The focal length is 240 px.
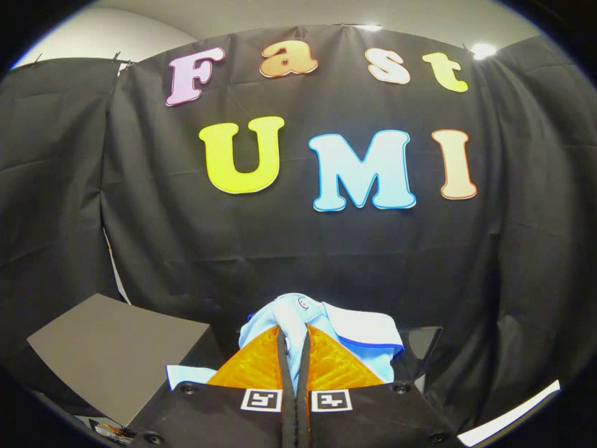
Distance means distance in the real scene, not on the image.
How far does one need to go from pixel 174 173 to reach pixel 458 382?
166.6 cm

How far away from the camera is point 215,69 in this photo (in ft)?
2.428

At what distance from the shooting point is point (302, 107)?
747mm

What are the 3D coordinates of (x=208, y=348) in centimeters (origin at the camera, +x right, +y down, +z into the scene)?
(-16.1, 25.0, 33.9)

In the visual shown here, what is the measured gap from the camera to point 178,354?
0.271 meters

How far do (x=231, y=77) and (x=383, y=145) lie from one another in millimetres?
666

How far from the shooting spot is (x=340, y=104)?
722 mm

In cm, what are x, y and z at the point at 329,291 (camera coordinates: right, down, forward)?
(11.3, 28.2, 83.0)

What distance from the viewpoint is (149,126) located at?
754 mm

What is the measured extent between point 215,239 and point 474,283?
1.059 meters

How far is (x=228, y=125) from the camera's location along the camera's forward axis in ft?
2.576

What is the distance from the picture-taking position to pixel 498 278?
63.7 cm

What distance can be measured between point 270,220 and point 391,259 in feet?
1.483

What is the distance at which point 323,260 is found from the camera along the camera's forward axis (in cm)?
81.6

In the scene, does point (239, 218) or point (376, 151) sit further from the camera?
point (239, 218)

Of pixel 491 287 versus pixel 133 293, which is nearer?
pixel 491 287

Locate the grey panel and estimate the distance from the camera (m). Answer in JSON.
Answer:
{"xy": [119, 353], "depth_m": 0.242}

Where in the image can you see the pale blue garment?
[329,327]
